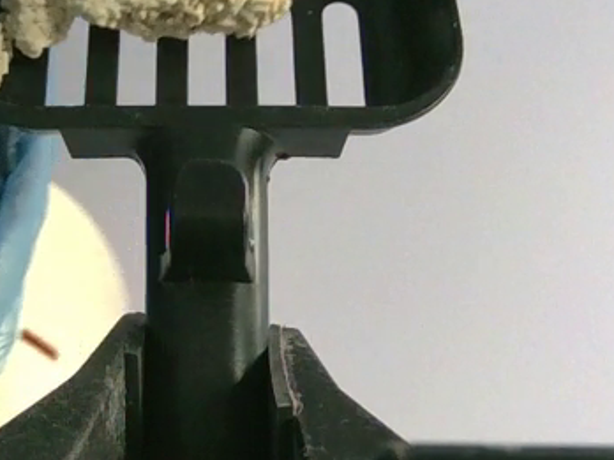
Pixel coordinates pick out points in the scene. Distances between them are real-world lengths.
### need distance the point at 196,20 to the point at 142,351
Around 3.0 in

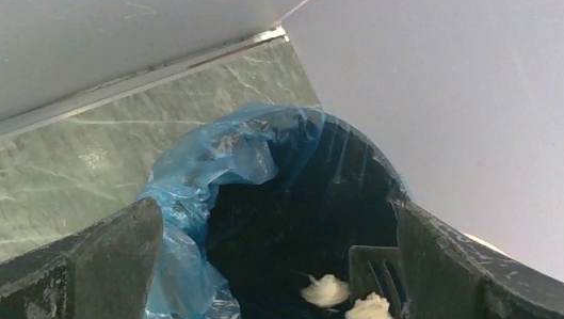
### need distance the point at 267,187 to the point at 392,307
Around 8.1 in

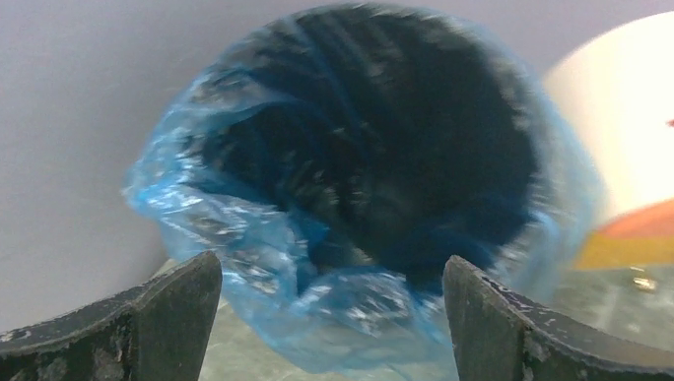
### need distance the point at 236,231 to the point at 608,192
Around 11.2 in

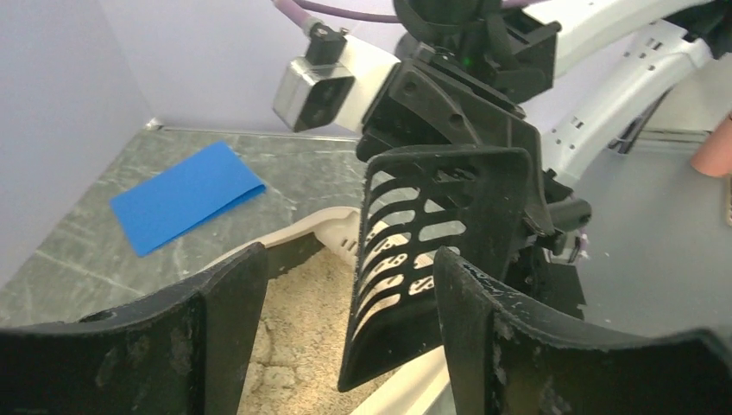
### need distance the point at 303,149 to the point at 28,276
Around 19.0 in

